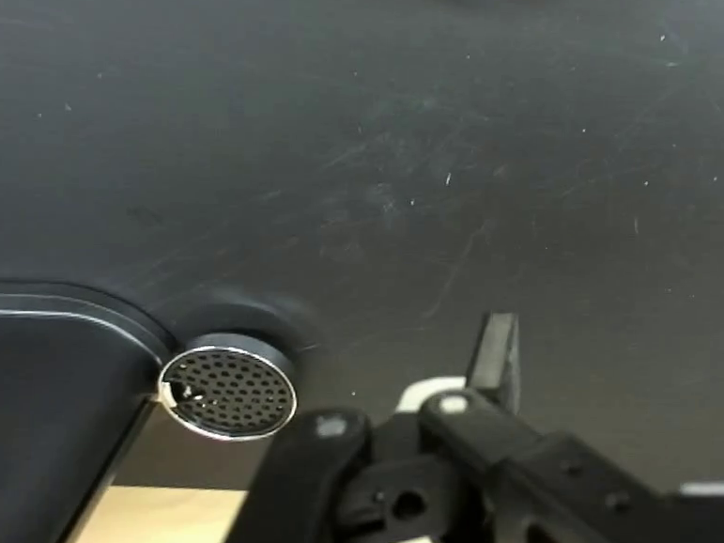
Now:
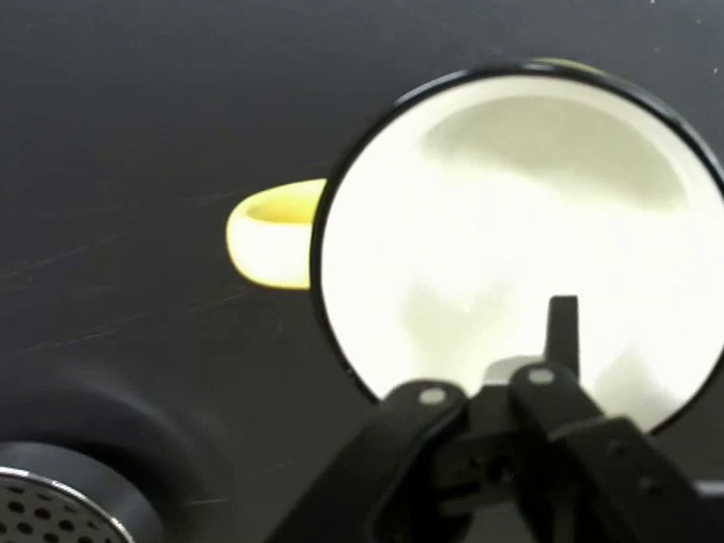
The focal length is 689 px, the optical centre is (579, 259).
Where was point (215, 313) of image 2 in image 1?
[285, 252]
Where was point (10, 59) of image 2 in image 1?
[148, 148]
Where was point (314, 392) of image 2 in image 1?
[348, 282]
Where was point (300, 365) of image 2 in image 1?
[337, 270]
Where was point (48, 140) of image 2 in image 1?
[177, 183]
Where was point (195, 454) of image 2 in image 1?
[294, 324]
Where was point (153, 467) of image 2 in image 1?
[274, 335]
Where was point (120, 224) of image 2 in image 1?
[225, 217]
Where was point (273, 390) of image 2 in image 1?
[326, 284]
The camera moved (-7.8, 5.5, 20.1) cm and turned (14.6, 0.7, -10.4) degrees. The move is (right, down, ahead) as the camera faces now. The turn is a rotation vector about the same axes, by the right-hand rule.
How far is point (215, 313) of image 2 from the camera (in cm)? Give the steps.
Match in image 1: (285, 252)
Lens distortion: small
Without the rotation = (285, 252) rotated by (-14.6, -0.7, 10.4) degrees = (259, 374)
Disparity in y = 374 − 313 = 61 px
Pixels from centre = 374 − 259 = 115 px
Depth = (focal length × move down − pixels from centre × move ahead) ÷ disparity = (689 × 5.5 − 115 × 20.1) ÷ 61 = (3789.5 − 2311.5) ÷ 61 = 1478 ÷ 61 = 24.2 cm
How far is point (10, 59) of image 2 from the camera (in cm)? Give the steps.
Match in image 1: (148, 148)
Lens distortion: small
Without the rotation = (148, 148) rotated by (-14.6, -0.7, 10.4) degrees = (157, 248)
Disparity in y = 248 − 59 = 189 px
Pixels from centre = 248 − 259 = -11 px
Depth = (focal length × move down − pixels from centre × move ahead) ÷ disparity = (689 × 5.5 − (-11) × 20.1) ÷ 189 = (3789.5 − (-221.1)) ÷ 189 = 4010.6 ÷ 189 = 21.2 cm
